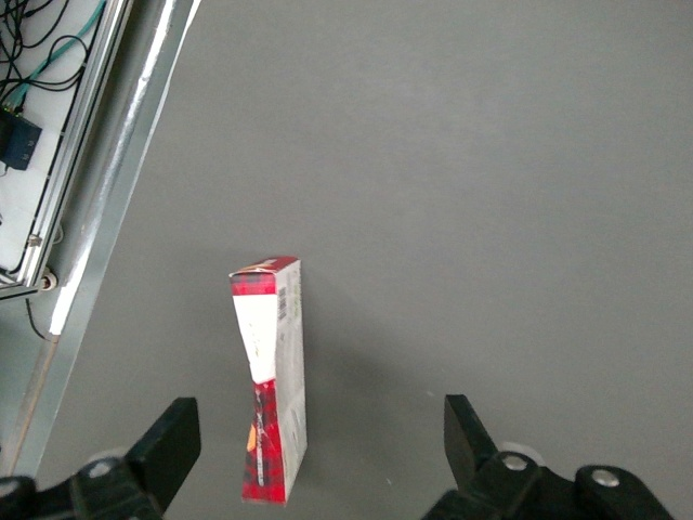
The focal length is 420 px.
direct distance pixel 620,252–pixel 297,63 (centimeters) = 37
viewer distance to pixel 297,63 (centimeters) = 43
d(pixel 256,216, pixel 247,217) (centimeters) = 1
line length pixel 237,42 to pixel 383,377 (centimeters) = 38
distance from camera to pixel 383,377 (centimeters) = 46
